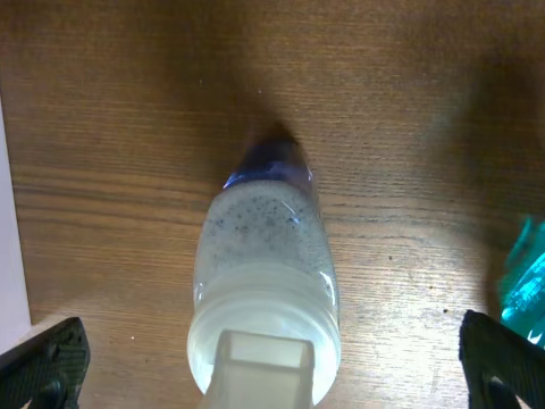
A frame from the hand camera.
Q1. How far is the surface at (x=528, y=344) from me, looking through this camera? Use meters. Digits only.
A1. 0.07

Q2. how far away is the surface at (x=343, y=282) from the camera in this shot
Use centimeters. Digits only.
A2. 23

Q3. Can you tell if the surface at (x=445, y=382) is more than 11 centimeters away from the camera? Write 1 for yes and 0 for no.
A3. 1

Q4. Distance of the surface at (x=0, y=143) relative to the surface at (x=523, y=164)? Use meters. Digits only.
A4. 0.29

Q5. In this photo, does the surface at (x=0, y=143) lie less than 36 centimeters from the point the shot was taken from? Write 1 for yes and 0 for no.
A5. 1

